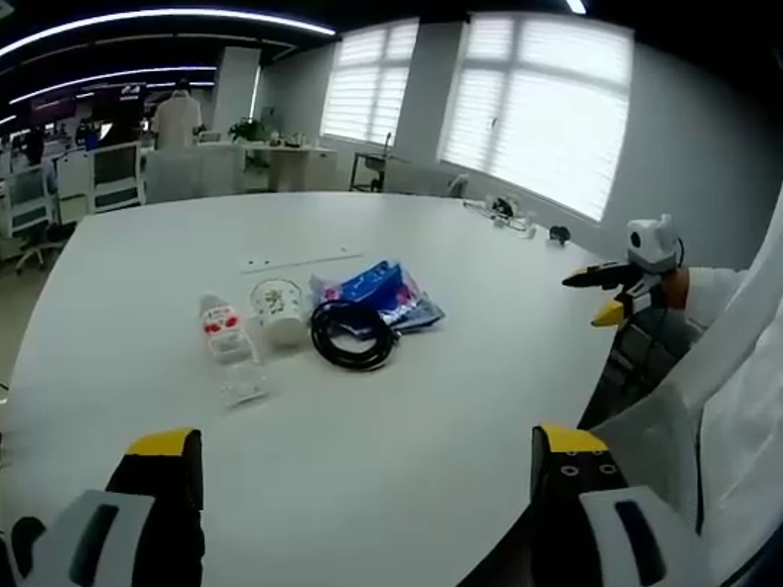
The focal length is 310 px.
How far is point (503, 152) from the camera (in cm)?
231.0
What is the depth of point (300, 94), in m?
4.572
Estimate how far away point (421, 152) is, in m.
2.968
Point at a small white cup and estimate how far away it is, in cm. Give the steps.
Position in the image: (276, 297)
Edge pixels: (257, 315), (302, 310)
Size in the image = √((302 − 257)² + (315 − 310)²) = 45 px
Real size ≈ 6.0 cm
Depth = focal length × real size / size in the image = 310 × 6.0 / 45 = 41.3 cm
